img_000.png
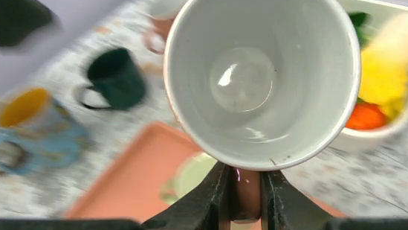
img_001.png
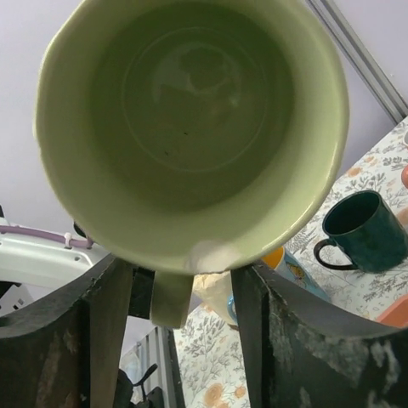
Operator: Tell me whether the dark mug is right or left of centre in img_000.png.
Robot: Left.
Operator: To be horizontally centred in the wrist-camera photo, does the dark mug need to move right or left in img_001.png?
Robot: Left.
